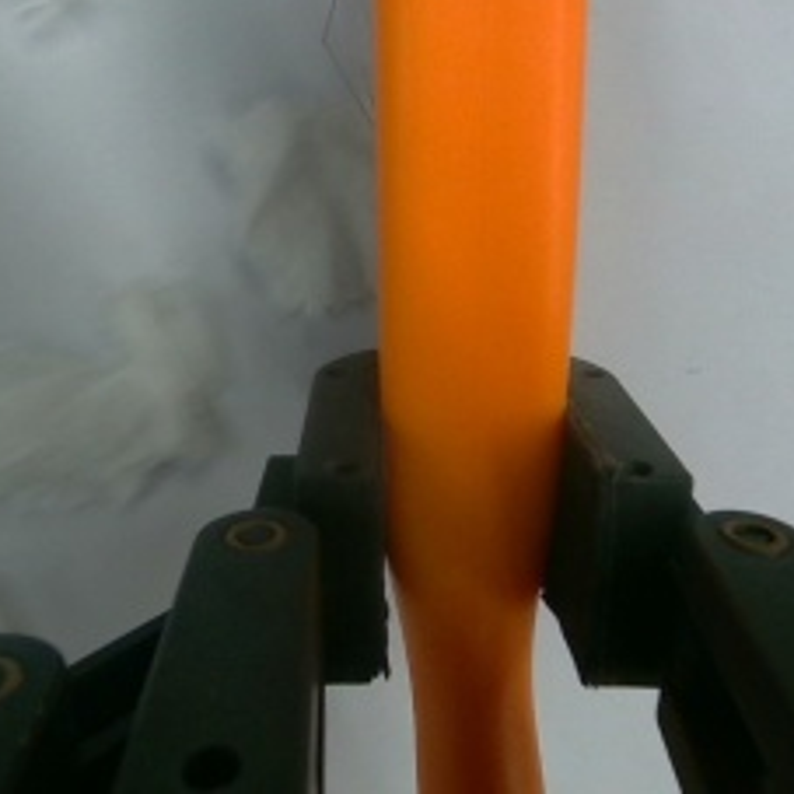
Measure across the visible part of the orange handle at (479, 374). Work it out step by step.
Real span ≈ 2.1 cm
Endpoints: (383, 374), (564, 374)
Span in the image = 564 − 383 = 181 px
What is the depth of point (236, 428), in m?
0.143
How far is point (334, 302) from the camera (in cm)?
14.6
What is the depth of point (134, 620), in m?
0.140
